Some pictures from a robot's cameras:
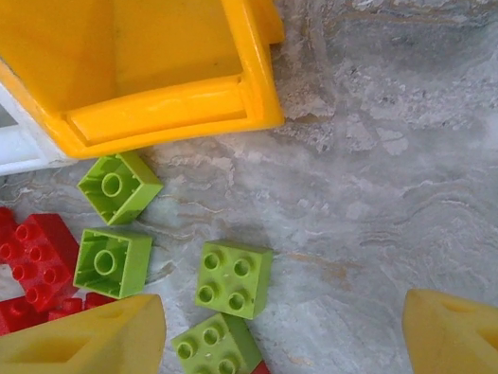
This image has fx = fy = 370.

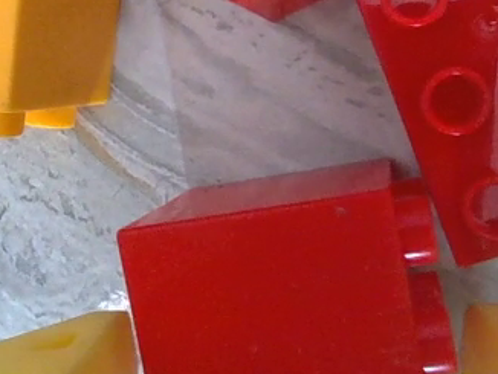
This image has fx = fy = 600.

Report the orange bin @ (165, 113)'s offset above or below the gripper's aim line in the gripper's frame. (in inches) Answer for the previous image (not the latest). Up by 0.8 inches
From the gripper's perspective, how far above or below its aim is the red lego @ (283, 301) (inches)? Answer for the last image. Up by 0.6 inches
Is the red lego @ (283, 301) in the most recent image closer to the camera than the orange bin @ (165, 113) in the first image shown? Yes
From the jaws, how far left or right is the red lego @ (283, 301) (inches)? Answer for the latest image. Left by 0.1 inches
